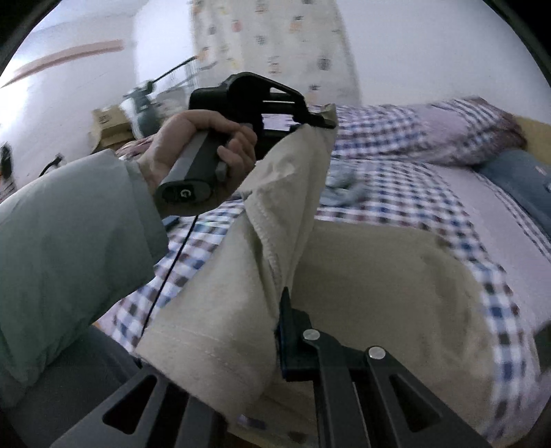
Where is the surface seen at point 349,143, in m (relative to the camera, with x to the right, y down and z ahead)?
(0.339, -0.421, 0.820)

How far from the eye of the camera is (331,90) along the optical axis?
42.65 inches

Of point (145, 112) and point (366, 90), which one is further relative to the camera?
point (145, 112)

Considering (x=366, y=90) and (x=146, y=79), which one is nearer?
(x=366, y=90)

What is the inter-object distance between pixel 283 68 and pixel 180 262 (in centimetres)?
144.5

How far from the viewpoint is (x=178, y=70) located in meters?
1.285

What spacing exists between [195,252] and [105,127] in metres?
1.604

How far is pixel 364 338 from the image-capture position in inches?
7.28

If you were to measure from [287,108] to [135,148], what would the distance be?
1.336 metres

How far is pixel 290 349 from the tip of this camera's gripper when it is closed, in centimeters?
5.6

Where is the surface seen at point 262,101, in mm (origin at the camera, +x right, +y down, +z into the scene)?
(-11, -157, 206)

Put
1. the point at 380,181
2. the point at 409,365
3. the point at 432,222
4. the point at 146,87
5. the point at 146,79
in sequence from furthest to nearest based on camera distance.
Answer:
1. the point at 146,79
2. the point at 146,87
3. the point at 380,181
4. the point at 432,222
5. the point at 409,365

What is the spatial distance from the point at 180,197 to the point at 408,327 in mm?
255

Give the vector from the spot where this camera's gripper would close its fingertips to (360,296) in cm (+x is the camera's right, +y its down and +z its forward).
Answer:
(10.4, 3.1, 10.2)

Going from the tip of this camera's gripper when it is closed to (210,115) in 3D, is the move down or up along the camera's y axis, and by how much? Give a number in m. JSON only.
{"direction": "up", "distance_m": 0.148}

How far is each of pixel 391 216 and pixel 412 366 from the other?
336 mm

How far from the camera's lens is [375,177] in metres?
0.594

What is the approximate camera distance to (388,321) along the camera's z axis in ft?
0.638

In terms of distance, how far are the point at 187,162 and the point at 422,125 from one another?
0.962 m

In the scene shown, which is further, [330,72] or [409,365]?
[330,72]

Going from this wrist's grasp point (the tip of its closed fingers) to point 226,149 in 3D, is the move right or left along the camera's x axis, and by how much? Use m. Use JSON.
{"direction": "left", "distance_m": 0.038}

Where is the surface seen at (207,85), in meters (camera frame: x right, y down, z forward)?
(-0.542, -1.281, 1.376)

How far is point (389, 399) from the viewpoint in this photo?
0.140ft

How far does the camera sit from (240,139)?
17.1cm

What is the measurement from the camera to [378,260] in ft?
0.903

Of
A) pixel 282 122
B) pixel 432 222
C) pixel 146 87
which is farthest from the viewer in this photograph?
pixel 146 87

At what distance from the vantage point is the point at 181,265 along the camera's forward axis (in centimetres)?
36.2
